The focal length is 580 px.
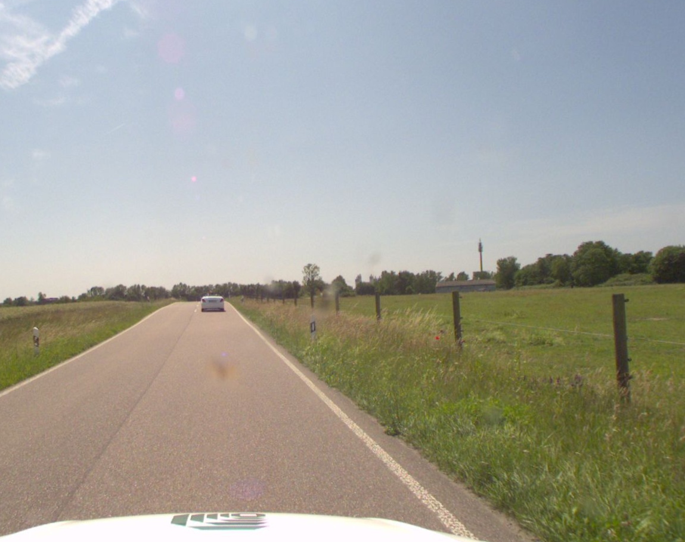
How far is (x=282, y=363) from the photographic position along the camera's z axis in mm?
12351

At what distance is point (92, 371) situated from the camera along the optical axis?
1139cm

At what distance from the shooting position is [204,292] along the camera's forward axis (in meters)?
40.1

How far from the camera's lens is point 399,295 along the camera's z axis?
50.3 metres

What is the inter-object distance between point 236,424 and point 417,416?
199cm

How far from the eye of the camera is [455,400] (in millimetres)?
6978

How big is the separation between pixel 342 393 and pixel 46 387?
5296 millimetres

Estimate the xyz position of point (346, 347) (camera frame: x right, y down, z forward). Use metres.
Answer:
(-0.01, 1.55, 11.97)

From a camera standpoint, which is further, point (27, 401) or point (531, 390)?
point (27, 401)

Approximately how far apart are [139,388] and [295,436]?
4024 millimetres

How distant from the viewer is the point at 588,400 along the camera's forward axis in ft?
23.0

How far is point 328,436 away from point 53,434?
3.09 metres

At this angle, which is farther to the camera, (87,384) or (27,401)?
(87,384)

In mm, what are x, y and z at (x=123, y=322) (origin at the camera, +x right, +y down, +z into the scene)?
(-10614, 2470, 26308)

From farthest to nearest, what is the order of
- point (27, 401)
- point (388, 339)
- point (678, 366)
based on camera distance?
1. point (388, 339)
2. point (678, 366)
3. point (27, 401)

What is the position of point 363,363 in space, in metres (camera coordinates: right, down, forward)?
(0.31, 1.74, 11.27)

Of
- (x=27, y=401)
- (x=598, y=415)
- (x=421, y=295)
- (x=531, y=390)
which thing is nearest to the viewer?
(x=598, y=415)

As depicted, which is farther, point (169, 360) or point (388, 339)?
point (388, 339)

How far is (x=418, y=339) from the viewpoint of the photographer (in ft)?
41.5

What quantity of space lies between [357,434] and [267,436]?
96 cm

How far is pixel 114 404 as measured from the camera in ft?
24.8

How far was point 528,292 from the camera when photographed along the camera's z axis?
45.5 m

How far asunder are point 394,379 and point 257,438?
3.59 metres
